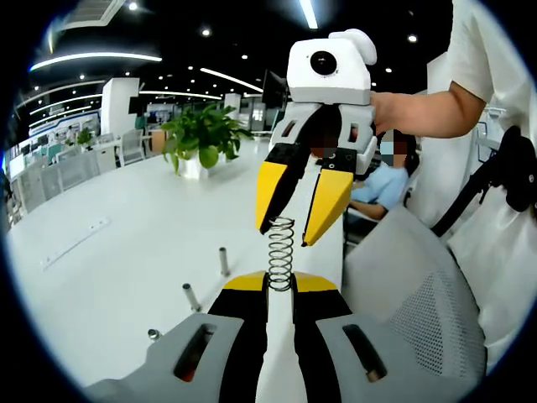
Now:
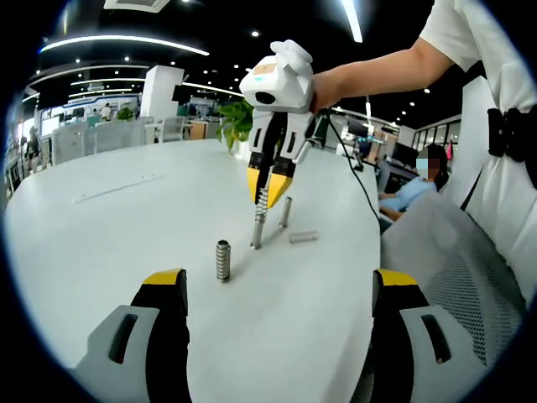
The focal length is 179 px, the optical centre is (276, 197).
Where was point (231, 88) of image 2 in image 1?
[188, 90]
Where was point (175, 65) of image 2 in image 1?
[130, 75]
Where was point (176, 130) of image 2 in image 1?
[136, 144]
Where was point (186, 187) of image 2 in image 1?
[130, 234]
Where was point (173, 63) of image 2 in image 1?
[127, 73]
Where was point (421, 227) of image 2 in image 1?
[389, 258]
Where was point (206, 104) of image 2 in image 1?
[166, 109]
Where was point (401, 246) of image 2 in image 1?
[366, 278]
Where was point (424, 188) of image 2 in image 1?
[393, 176]
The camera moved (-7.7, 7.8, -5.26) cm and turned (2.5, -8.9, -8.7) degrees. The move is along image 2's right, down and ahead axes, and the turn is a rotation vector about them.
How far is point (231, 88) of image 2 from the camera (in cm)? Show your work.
Same point in image 1: (188, 90)
Lens distortion: too large to triangulate
Depth by eye ≈ 533.9 cm
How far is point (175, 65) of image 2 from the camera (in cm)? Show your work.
Same point in image 1: (130, 75)
Lens distortion: too large to triangulate
Depth by eye ≈ 374.0 cm
